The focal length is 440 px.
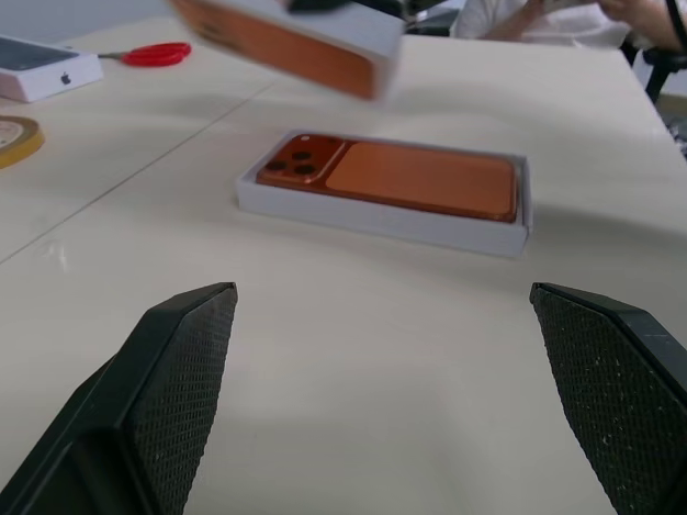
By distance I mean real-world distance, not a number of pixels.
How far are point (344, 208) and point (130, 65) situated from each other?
1.503ft

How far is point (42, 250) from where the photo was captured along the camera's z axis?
9.76 inches

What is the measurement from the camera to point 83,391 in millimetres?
61

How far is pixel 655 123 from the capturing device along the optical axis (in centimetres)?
39.3

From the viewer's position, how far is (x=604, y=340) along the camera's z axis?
7.5cm

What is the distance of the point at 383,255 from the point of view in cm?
24.1

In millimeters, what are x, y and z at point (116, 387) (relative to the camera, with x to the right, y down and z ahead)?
(-32, 18, 60)

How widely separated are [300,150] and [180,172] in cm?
9.5

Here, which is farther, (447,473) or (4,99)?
(4,99)

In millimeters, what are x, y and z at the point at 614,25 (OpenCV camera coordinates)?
(586, -503, 922)

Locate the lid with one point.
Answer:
[291,38]

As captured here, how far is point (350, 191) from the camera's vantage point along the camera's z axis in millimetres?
256

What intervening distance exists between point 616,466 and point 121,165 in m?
0.355

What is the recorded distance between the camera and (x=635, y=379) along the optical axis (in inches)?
2.61

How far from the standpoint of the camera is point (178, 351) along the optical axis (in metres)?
0.070

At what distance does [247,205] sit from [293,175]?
1.44 inches

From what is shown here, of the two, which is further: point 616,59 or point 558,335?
point 616,59

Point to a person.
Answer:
(538, 10)

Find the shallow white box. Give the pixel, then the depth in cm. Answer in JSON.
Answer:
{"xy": [378, 219], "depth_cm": 25.2}

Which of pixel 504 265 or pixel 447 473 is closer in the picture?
pixel 447 473
